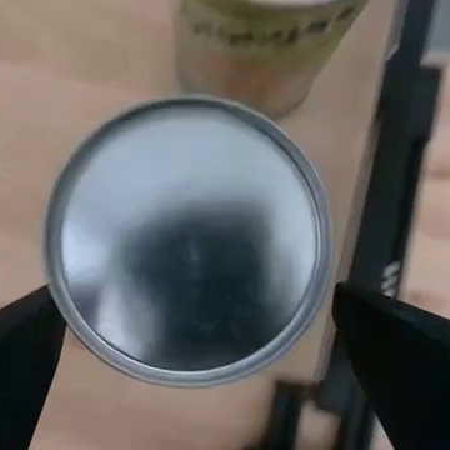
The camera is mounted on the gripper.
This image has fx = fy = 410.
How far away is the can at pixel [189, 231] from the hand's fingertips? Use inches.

About 0.9 in.

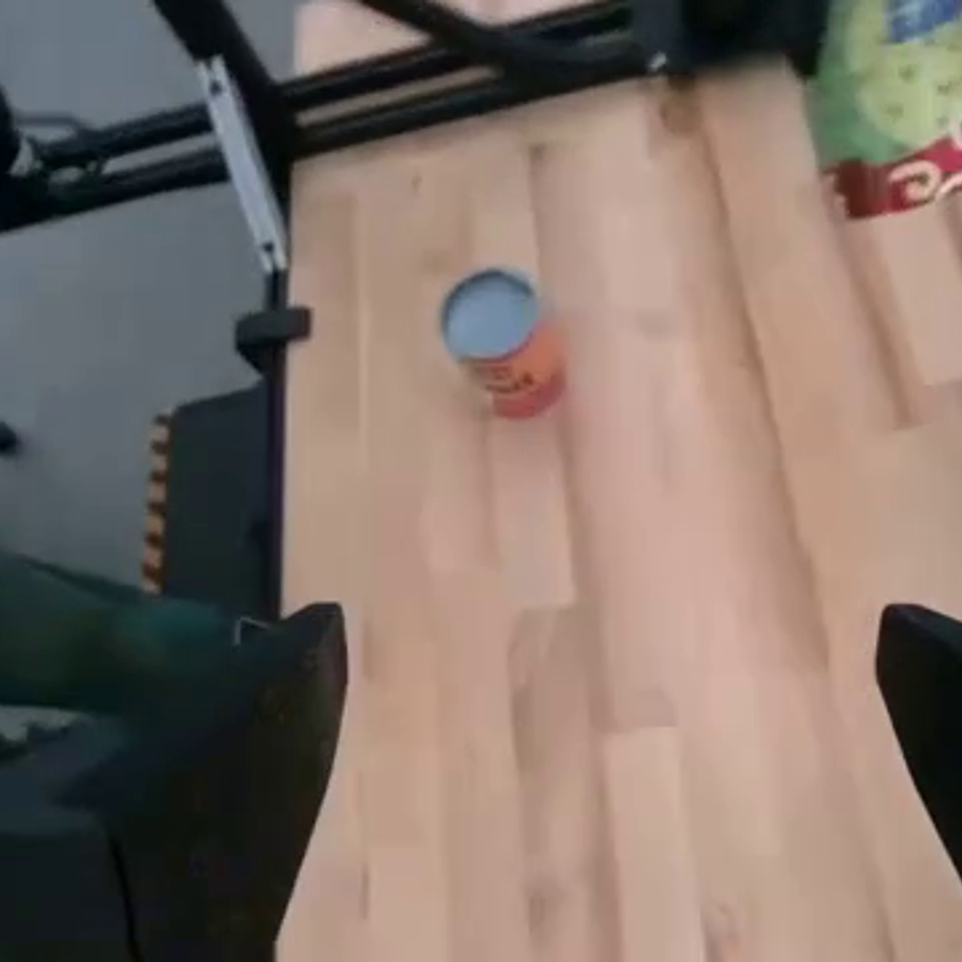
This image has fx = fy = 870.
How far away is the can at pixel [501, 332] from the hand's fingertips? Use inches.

About 16.8 in.

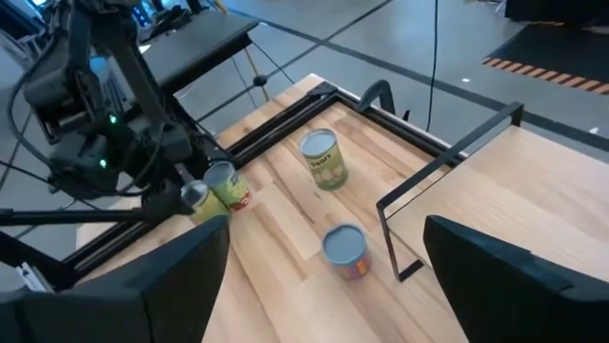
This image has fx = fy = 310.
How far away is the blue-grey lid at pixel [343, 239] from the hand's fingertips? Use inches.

About 14.0 in.

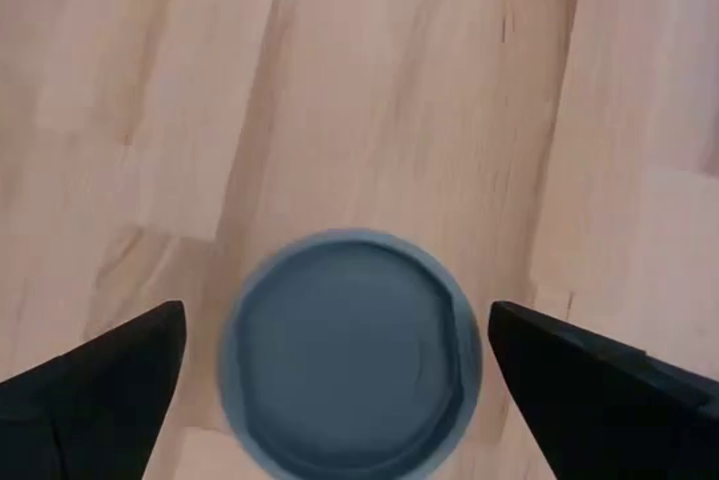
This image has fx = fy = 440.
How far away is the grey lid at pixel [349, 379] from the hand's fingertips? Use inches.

About 0.6 in.

